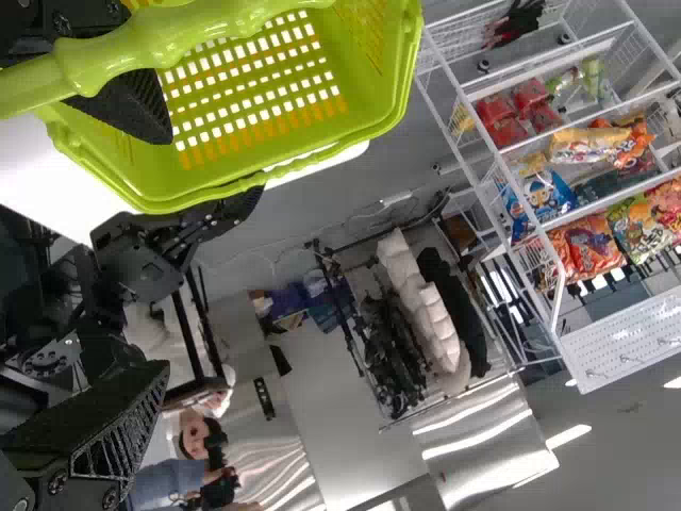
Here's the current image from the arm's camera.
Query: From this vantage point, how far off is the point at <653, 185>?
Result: approx. 1.423 meters
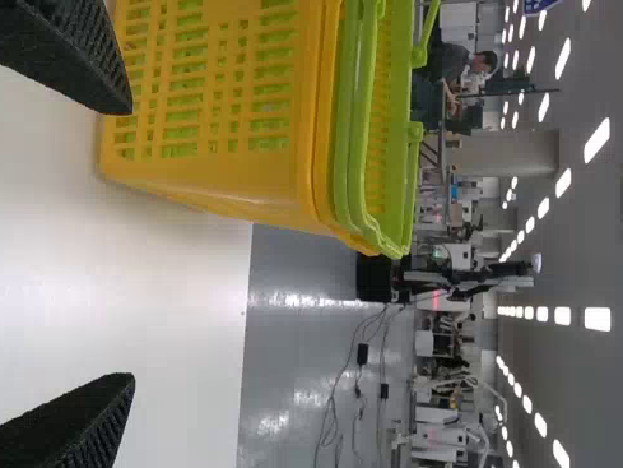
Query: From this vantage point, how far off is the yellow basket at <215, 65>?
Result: approx. 0.349 meters
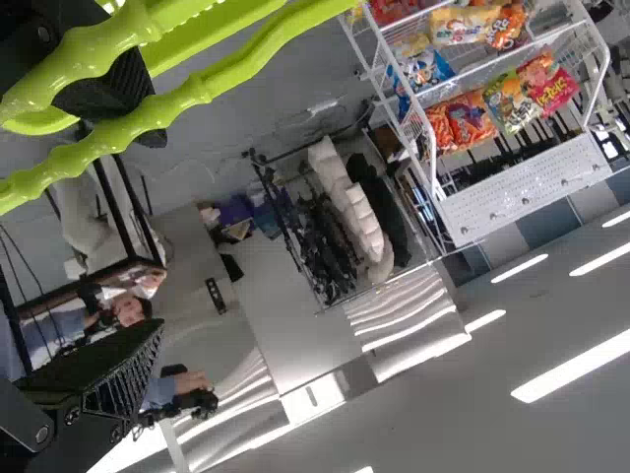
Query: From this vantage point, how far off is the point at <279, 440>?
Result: approx. 3.901 meters
